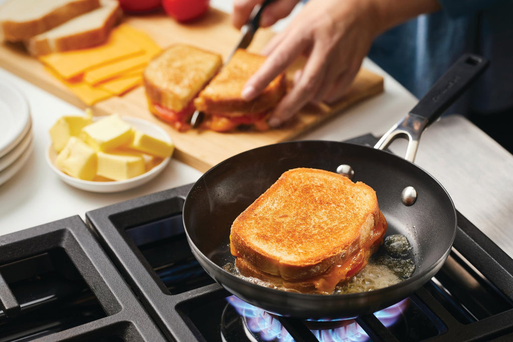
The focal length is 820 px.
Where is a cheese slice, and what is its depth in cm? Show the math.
Location: (93, 55)
Endpoints: (50, 67), (137, 44)
Span in the image = √((137 - 50)² + (67 - 44)²) = 90 px
Physical span ≈ 10.6 cm
Distance = focal length × physical span / span in the image = 820 × 10.6 / 90 = 96.6 cm
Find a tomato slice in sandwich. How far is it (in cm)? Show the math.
Location: (237, 121)
Endpoints: (205, 123), (266, 121)
Span in the image = √((266 - 205)² + (123 - 121)²) = 61 px
Physical span ≈ 6.4 cm
Distance = focal length × physical span / span in the image = 820 × 6.4 / 61 = 86.0 cm
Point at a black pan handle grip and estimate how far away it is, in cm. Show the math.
Location: (450, 87)
Endpoints: (420, 116), (481, 56)
Span in the image = √((481 - 420)² + (116 - 56)²) = 86 px
Physical span ≈ 7.4 cm
Distance = focal length × physical span / span in the image = 820 × 7.4 / 86 = 70.6 cm
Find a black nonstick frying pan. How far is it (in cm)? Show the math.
Location: (367, 169)
Endpoints: (195, 255), (487, 62)
Span in the image = √((487 - 195)² + (255 - 62)²) = 350 px
Physical span ≈ 27.9 cm
Distance = focal length × physical span / span in the image = 820 × 27.9 / 350 = 65.4 cm
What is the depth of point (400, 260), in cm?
61.9
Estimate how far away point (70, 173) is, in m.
0.75
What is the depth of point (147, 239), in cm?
69.6
